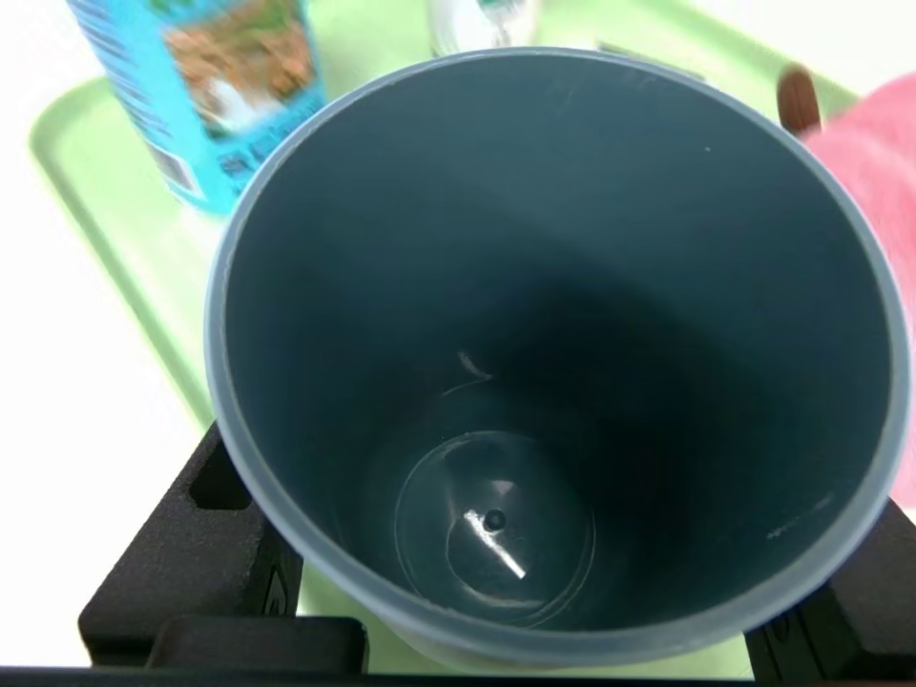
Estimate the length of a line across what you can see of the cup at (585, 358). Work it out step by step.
Real span ≈ 8.0 cm
Edges: (206, 358), (905, 358)
Apparent span = 905 - 206 = 699 px
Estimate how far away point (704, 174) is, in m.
0.10
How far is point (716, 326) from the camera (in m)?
0.11
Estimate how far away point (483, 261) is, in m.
0.13
